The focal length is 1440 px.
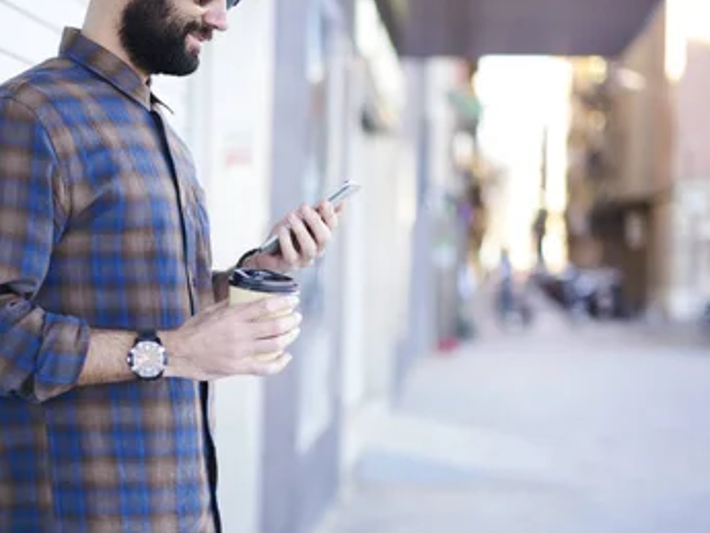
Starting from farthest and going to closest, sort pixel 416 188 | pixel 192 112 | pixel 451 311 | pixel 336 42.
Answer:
pixel 451 311
pixel 416 188
pixel 336 42
pixel 192 112

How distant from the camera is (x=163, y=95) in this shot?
15.2ft

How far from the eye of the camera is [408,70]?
2054 cm

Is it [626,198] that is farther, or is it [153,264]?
[626,198]

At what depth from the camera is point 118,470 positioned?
2148 mm

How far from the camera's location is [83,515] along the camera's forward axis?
2.12 metres

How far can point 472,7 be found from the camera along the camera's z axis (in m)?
10.6

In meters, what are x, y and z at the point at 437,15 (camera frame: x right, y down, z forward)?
(0.64, -1.96, 11.35)

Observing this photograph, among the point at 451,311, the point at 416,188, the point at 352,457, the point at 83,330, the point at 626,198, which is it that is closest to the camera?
the point at 83,330

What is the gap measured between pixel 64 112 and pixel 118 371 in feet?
1.33

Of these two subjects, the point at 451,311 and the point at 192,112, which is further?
the point at 451,311

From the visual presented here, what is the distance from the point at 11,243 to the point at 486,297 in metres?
65.6

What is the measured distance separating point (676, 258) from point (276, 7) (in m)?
47.2

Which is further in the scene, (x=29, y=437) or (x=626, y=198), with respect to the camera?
(x=626, y=198)

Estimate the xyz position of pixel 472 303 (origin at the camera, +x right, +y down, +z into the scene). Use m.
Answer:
(4.62, 1.47, 57.38)

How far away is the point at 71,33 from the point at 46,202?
0.44 metres

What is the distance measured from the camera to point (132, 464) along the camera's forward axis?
2.16 meters

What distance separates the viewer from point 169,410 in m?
2.22

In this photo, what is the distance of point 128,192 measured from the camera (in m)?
2.18

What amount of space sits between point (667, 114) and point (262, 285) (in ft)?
171

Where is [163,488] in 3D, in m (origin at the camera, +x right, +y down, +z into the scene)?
(-0.29, 0.34, 2.19)

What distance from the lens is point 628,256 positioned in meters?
65.6

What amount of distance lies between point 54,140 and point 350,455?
10.5m
